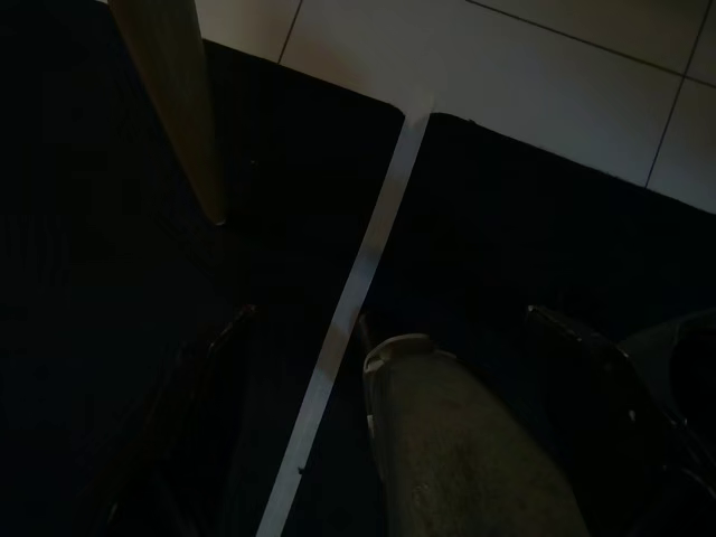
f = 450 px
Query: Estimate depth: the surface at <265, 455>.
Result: about 52.8 cm
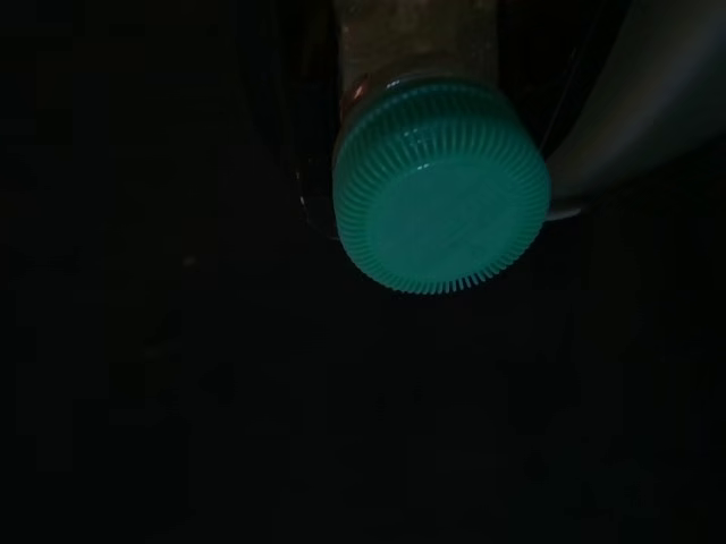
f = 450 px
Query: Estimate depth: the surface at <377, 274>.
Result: about 7.7 cm
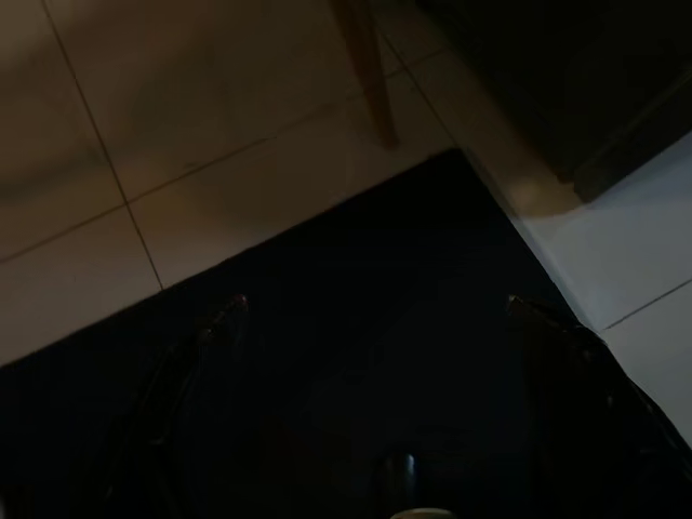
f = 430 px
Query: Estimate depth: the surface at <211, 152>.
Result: about 71.9 cm
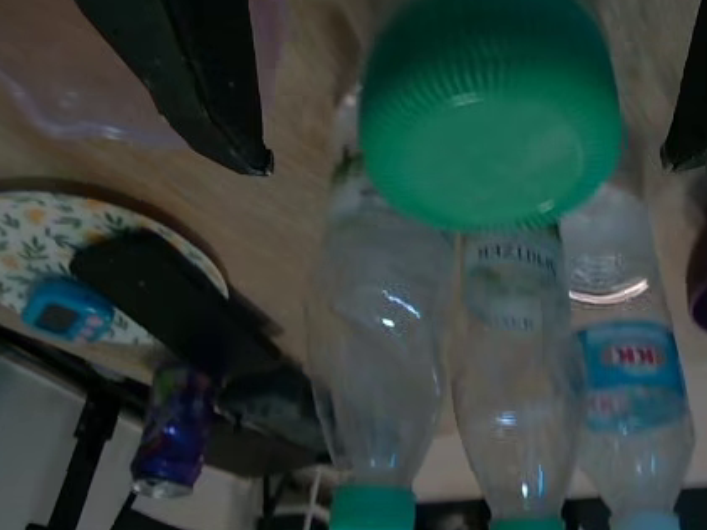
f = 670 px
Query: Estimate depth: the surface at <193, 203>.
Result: about 42.7 cm
